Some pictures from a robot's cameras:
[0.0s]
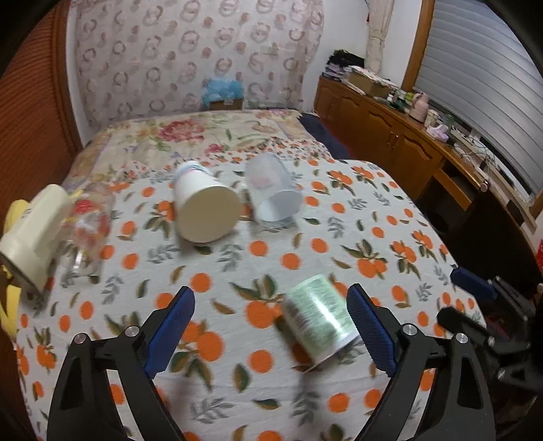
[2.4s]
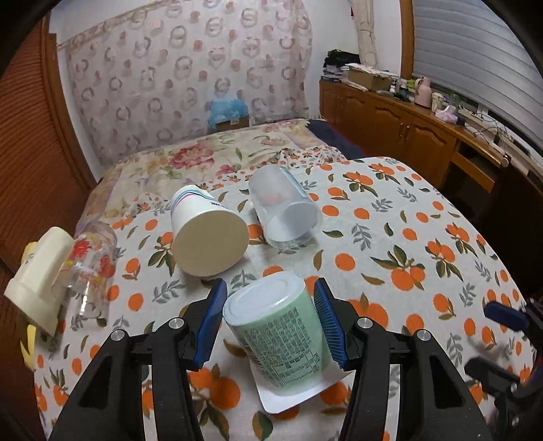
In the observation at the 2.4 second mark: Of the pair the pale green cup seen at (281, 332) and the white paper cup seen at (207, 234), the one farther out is the white paper cup.
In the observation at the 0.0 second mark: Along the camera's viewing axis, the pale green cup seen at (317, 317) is one hundred thirty-nine millimetres out.
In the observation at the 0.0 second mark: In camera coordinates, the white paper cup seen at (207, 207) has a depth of one hundred ninety-three millimetres.
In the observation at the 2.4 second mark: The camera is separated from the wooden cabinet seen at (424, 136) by nine hundred forty-three millimetres.
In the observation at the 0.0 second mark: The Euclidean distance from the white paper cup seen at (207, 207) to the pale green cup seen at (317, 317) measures one hundred thirty-nine millimetres.
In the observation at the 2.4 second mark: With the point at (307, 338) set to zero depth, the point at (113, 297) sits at eighty-seven millimetres.
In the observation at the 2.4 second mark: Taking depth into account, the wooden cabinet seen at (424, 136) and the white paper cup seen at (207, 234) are one thousand four hundred ten millimetres apart.
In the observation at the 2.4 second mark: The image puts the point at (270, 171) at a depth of two hundred twenty millimetres.
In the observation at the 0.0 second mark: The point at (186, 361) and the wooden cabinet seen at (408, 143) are one thousand five hundred twenty-five millimetres apart.
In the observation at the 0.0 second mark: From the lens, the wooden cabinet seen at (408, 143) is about one thousand eighty millimetres away.
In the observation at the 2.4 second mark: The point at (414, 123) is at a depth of nine hundred eighty-four millimetres.
